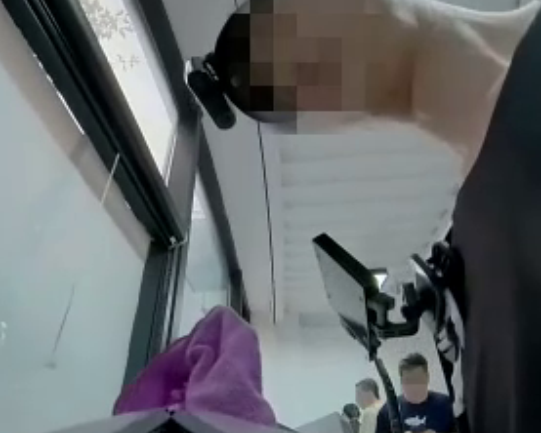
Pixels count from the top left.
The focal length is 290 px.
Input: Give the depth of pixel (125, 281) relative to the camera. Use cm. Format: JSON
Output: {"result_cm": 68.3}
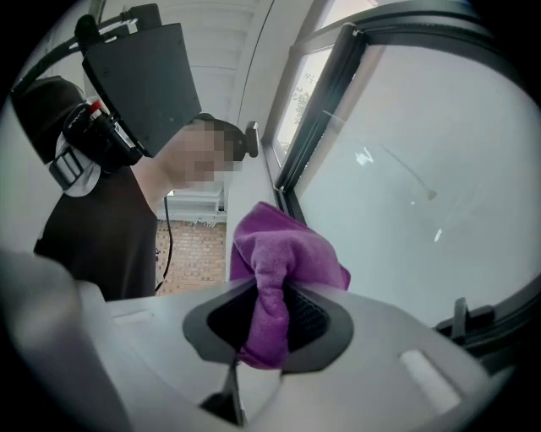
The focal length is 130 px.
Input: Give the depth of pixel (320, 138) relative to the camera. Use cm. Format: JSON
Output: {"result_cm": 51.0}
